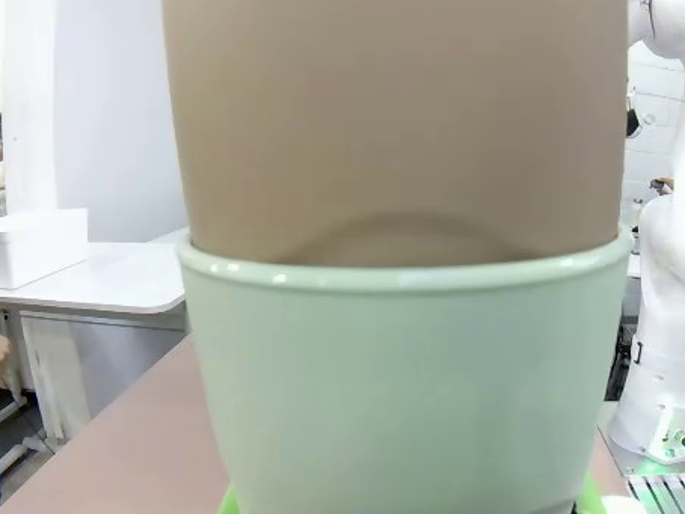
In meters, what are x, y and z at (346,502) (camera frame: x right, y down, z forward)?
(0.000, 0.033, 0.069)

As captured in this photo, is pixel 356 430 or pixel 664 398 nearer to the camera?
pixel 356 430

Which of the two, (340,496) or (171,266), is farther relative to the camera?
(171,266)

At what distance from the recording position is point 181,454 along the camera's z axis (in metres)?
0.54

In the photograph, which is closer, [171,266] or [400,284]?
[400,284]

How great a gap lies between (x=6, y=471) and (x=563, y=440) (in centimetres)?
242.4

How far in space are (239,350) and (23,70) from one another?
7.273ft

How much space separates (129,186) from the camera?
91.50 inches

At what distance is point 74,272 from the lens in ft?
4.44

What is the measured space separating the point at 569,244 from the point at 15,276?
4.639 ft

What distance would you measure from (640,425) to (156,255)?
132.7cm

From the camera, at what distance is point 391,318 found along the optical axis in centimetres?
6.0

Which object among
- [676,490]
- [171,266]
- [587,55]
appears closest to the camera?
[587,55]

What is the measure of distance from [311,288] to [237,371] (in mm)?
18

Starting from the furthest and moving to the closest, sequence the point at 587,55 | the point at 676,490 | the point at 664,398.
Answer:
the point at 664,398, the point at 676,490, the point at 587,55

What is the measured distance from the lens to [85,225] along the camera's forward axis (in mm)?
1484

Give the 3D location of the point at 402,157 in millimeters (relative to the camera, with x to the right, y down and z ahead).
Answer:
(6, -11, 57)

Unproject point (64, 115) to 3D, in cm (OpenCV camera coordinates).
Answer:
(-105.5, -55.3, 185.5)

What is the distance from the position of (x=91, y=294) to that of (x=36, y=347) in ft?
3.66

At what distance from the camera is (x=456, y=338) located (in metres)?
0.06

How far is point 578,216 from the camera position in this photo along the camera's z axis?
2.45 inches

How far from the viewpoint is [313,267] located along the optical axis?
0.06 m

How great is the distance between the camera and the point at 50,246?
4.354ft
